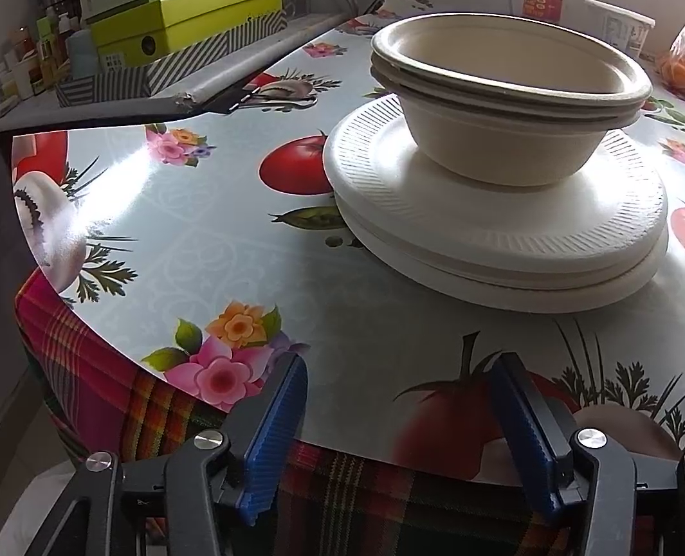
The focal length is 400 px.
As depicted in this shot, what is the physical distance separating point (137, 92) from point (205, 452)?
0.43 metres

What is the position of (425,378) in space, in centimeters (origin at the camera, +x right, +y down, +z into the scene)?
(2.7, 3.3, 12.5)

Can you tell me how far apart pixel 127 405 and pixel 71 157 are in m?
0.12

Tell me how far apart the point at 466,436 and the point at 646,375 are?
75mm

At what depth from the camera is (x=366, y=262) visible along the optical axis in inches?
6.50

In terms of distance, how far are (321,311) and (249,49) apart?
1.539 feet

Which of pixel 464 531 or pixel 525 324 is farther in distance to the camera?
pixel 525 324

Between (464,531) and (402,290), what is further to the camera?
(402,290)

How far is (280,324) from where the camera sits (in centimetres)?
14.6

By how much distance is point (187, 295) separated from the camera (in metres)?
0.16

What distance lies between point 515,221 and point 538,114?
5.0 centimetres

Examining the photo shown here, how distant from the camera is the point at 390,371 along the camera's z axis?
0.13 m

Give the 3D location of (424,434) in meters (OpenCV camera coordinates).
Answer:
(0.024, 0.048, 0.111)

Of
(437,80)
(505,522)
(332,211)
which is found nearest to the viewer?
(505,522)

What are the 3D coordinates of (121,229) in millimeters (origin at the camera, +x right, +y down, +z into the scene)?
(-112, -23, 177)

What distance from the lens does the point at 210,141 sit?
0.26 meters

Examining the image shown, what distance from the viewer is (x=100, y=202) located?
17.4cm

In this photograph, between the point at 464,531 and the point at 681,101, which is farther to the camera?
the point at 681,101

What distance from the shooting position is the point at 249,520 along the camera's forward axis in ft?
0.22

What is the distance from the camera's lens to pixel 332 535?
0.347 feet

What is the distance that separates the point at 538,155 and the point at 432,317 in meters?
0.08

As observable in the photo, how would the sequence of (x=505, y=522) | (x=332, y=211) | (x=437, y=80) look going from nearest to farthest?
1. (x=505, y=522)
2. (x=437, y=80)
3. (x=332, y=211)

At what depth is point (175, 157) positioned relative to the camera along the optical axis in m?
0.24
